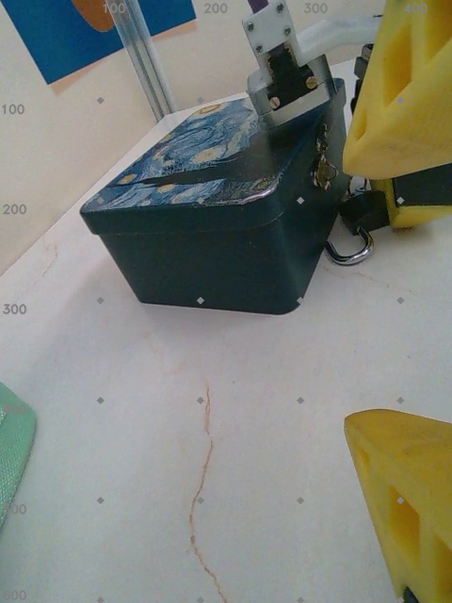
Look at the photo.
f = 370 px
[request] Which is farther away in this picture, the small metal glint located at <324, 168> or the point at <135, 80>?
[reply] The more distant is the point at <135, 80>.
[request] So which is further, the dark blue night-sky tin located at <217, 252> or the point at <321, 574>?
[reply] It would be the dark blue night-sky tin located at <217, 252>.
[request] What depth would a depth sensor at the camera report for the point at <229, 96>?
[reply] Depth: 693 mm.
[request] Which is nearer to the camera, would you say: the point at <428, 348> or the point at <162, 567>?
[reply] The point at <162, 567> is closer to the camera.
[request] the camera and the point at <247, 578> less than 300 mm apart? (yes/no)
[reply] yes
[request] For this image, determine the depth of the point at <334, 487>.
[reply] Somewhere near 135 mm.
